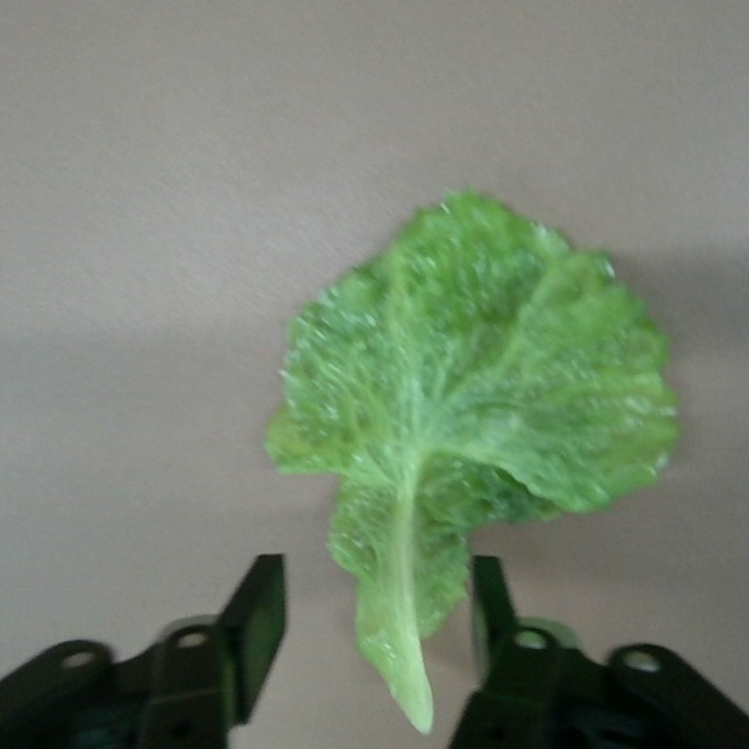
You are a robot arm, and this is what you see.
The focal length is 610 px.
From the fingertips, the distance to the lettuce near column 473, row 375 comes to 76 millimetres.
